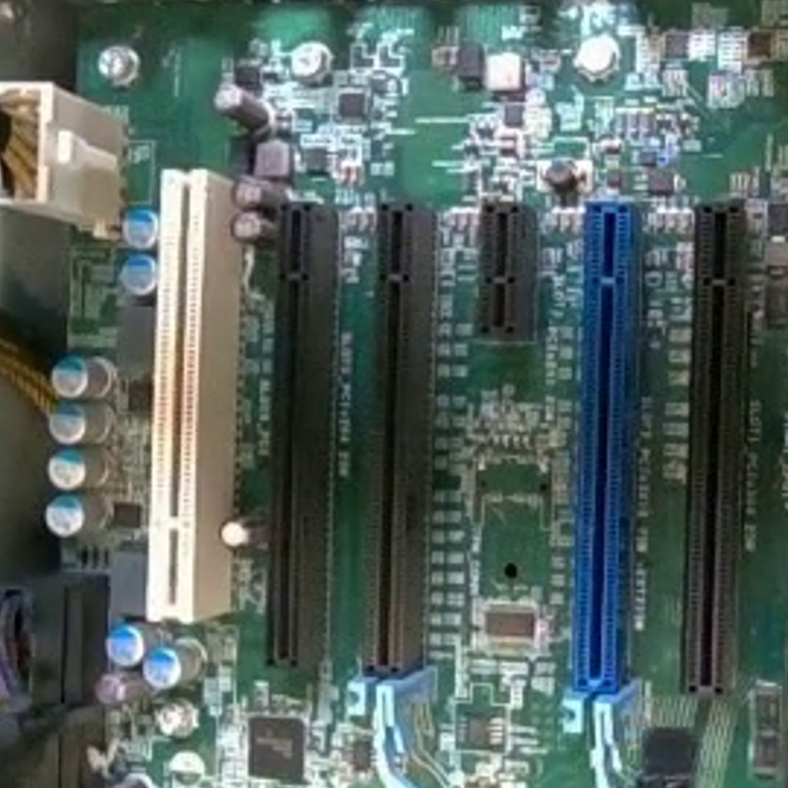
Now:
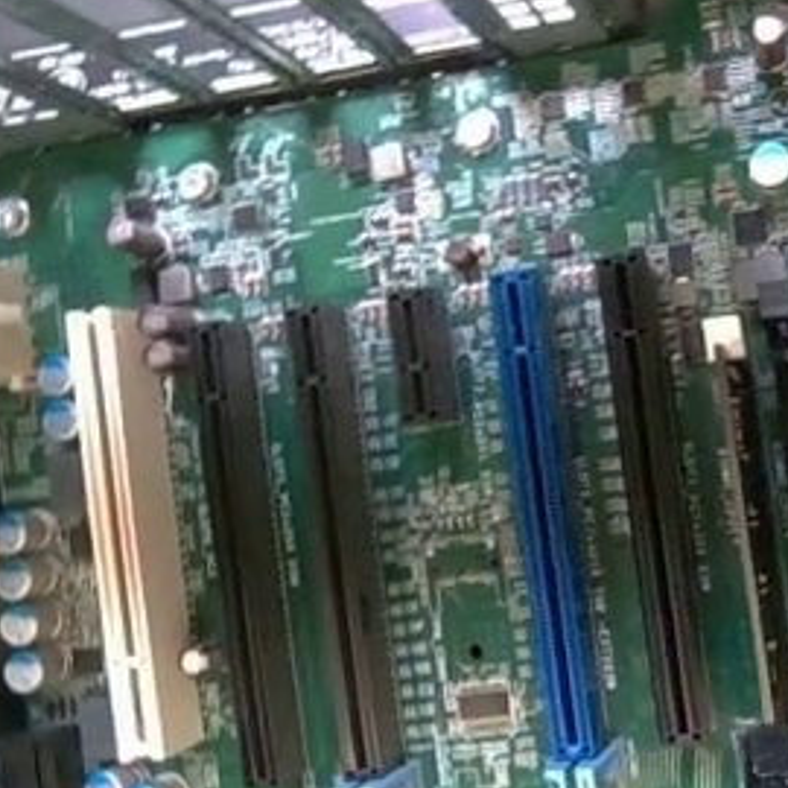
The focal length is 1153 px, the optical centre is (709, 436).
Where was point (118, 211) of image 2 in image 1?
[227, 77]
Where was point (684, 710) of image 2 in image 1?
[710, 663]
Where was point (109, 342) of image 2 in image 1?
[201, 206]
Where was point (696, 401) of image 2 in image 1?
[769, 361]
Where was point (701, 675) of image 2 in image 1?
[731, 632]
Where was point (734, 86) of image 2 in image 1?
out of view
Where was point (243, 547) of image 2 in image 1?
[299, 430]
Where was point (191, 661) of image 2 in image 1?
[231, 532]
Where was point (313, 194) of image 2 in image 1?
[423, 92]
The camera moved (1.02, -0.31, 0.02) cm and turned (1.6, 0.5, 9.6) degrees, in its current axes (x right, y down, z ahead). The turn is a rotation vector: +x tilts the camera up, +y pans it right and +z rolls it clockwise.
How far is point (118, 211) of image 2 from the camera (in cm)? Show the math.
Match in image 1: (227, 77)
Lens distortion: small
Corrected for the turn = (227, 77) rotated by (-1.6, -0.5, -9.6) degrees = (168, 196)
Parallax in x = 168 − 118 = 50 px
Pixels from centre = 168 − 709 = -541 px
Depth = (focal length × move right − pixels from centre × move ahead) ÷ parallax = (1153 × 1.02 − (-541) × 0.02) ÷ 50 = (1176.06 − (-10.82)) ÷ 50 = 1186.88 ÷ 50 = 23.7 cm
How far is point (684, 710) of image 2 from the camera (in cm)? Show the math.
Match in image 1: (710, 663)
Lens distortion: small
Corrected for the turn = (710, 663) rotated by (-1.6, -0.5, -9.6) degrees = (741, 694)
Parallax in x = 741 − 684 = 57 px
Pixels from centre = 741 − 709 = 32 px
Depth = (focal length × move right − pixels from centre × move ahead) ÷ parallax = (1153 × 1.02 − 32 × 0.02) ÷ 57 = (1176.06 − 0.64) ÷ 57 = 1175.42 ÷ 57 = 20.6 cm
